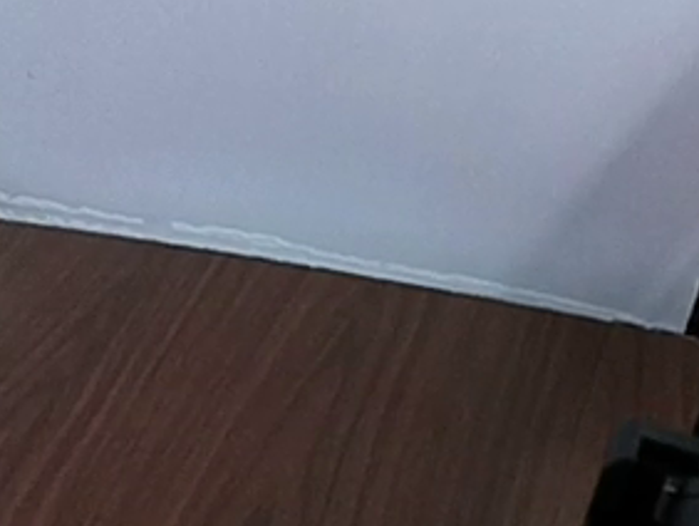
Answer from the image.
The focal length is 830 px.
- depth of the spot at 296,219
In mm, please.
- 720 millimetres
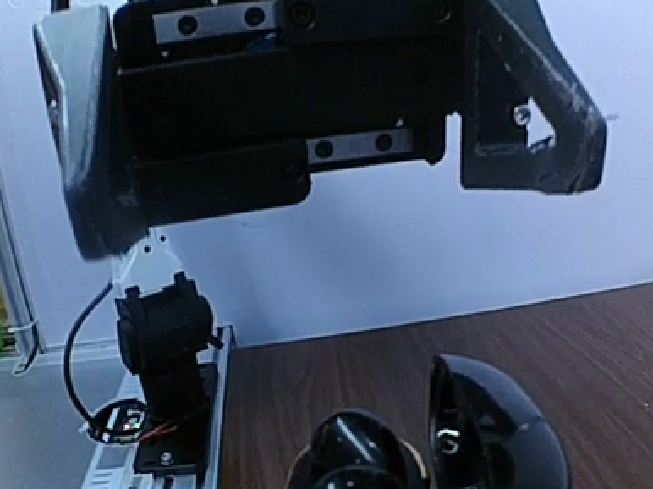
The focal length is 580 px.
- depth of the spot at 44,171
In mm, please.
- 679 millimetres
